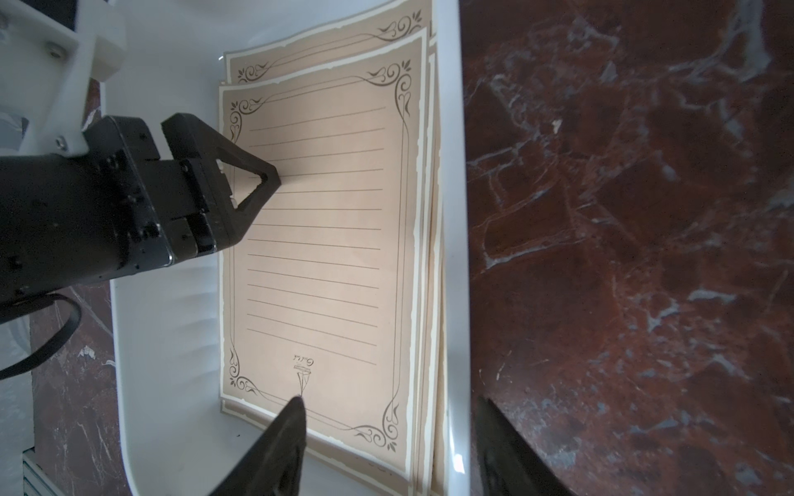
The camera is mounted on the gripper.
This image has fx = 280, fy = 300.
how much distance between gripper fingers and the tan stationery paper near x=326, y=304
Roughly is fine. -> Roughly 0.12 m.
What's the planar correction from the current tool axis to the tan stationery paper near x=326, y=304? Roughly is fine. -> Left 0.05 m, down 0.04 m.
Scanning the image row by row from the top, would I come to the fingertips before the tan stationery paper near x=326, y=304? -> No.
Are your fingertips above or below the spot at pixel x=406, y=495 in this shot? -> Above.
